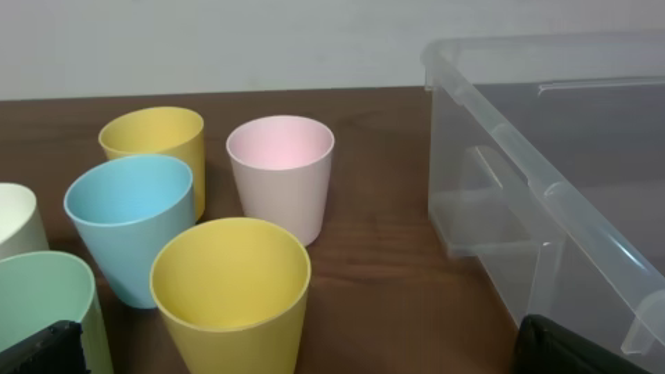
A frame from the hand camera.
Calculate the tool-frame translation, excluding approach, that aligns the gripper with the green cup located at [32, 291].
13.3cm to the left, 8.1cm down
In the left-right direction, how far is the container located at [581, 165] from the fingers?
25.4cm to the right
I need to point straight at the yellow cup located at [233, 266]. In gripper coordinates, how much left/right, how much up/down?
3.1cm to the left, 8.1cm down
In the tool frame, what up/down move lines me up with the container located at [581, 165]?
8.6cm down
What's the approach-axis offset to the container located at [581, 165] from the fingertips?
28.6cm
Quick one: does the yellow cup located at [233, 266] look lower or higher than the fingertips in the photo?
higher
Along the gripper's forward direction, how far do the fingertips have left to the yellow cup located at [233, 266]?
13.5cm
